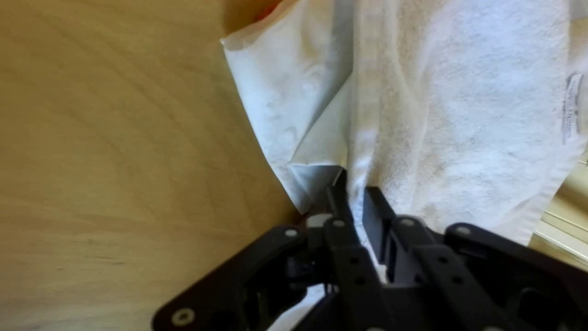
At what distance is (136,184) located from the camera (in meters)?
0.15

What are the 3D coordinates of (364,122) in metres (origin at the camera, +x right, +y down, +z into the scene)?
(0.031, -0.021, 0.154)

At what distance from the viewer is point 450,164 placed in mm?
247

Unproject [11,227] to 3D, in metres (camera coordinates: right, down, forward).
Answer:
(-0.110, 0.023, 0.130)

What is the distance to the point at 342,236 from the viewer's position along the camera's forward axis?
0.12m

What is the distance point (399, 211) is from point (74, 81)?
0.515 feet

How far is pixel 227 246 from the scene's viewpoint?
0.19 m

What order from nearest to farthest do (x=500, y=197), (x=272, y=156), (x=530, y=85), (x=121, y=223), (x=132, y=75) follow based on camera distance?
(x=132, y=75) → (x=121, y=223) → (x=272, y=156) → (x=530, y=85) → (x=500, y=197)

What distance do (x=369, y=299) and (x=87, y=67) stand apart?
122mm

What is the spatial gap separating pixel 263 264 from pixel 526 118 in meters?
0.20

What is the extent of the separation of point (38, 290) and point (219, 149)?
0.10 m

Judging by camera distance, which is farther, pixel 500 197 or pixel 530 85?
pixel 500 197

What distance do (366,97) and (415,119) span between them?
0.03 meters

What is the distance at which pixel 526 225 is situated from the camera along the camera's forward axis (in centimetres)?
31.5

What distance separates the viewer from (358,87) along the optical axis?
0.495 ft

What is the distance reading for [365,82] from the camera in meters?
0.15

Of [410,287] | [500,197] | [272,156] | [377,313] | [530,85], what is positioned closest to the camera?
[377,313]

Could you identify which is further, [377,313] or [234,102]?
[234,102]

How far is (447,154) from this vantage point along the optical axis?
0.24 meters

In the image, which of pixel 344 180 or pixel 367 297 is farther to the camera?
pixel 344 180

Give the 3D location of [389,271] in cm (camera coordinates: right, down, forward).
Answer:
(3.7, 4.1, 13.3)

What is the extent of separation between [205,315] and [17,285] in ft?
0.36

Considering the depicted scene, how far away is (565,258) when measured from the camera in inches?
33.36
